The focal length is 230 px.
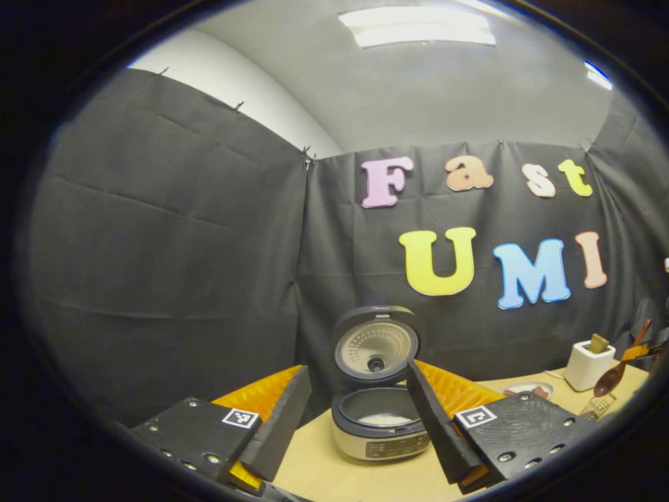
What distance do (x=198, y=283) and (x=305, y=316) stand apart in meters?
0.574

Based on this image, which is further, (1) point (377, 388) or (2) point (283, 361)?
(2) point (283, 361)

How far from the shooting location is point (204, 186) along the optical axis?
80.2 cm

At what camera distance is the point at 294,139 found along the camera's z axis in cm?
226.5

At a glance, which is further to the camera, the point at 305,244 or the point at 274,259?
the point at 305,244

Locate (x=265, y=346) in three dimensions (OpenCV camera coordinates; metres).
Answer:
(-0.324, 0.488, 0.901)

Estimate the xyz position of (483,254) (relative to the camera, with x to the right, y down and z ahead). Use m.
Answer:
(0.662, 0.015, 0.836)

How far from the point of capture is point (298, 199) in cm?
134.2

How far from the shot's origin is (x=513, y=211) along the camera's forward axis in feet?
2.664

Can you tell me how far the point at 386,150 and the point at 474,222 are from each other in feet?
2.639

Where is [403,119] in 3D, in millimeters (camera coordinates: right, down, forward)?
(888, -2053, 2444)

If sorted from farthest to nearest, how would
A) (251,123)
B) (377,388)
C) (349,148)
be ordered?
(349,148) > (251,123) > (377,388)

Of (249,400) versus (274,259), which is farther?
(274,259)

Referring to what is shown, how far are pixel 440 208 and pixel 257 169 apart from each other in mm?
996

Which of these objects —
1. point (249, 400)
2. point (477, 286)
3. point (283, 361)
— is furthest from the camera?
point (283, 361)

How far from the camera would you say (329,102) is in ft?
8.085

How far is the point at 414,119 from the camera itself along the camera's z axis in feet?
7.815

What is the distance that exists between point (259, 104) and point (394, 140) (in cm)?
203.8

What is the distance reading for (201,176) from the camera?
0.788m

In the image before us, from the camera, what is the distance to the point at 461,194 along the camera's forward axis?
975 mm

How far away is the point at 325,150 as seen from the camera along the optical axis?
9.439 ft

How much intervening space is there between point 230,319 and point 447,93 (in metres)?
3.169

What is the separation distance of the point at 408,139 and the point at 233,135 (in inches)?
106.58
